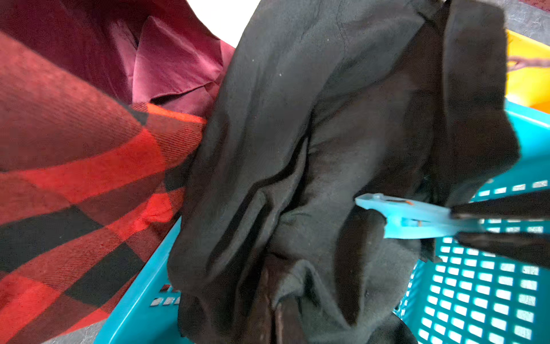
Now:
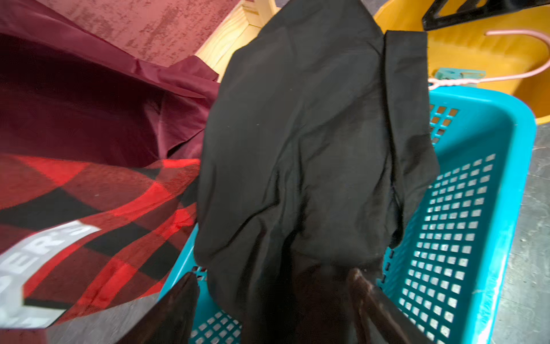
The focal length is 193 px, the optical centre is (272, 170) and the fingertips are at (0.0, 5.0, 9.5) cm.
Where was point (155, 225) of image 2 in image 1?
[115, 215]
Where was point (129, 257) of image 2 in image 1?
[49, 272]
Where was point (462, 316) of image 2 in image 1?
out of view
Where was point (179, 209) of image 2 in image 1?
[157, 194]
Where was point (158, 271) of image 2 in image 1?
[100, 293]
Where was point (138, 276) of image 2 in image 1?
[61, 304]
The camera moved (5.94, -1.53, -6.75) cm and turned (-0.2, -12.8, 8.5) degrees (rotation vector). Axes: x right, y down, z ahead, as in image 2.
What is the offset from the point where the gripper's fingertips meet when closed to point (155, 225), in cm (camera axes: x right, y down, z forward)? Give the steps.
In image 1: (115, 215)
Lens distortion: small
Corrected for the turn = (115, 215) rotated by (0.2, 12.8, -8.5) degrees = (183, 225)
Parallax in x = 183 - 155 = 28 px
Pixels from centre = 183 - 272 = -89 px
Depth = (focal length * move right - pixels from centre * move ahead) / parallax = (193 * 5.94 - (-89) * (-6.75)) / 28 = (1146.42 - 600.75) / 28 = 545.67 / 28 = 19.5 cm
Right of the camera ≈ -11.8 cm
Down from the camera ≈ 5.2 cm
Offset = (right, down, depth) - fingertips = (-11.8, 5.2, 19.5) - (0.0, 5.0, 9.5) = (-11.8, 0.2, 10.0) cm
Between the fingers? no
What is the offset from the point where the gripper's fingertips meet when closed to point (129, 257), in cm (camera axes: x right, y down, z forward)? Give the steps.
In image 1: (49, 272)
Lens distortion: small, but non-square pixels can throw off triangulation
Depth ≈ 20.2 cm
Right of the camera ≈ -15.0 cm
Down from the camera ≈ 8.6 cm
Offset = (right, down, depth) - fingertips = (-15.0, 8.6, 20.2) - (0.0, 5.0, 9.5) = (-15.0, 3.6, 10.7) cm
Between the fingers? no
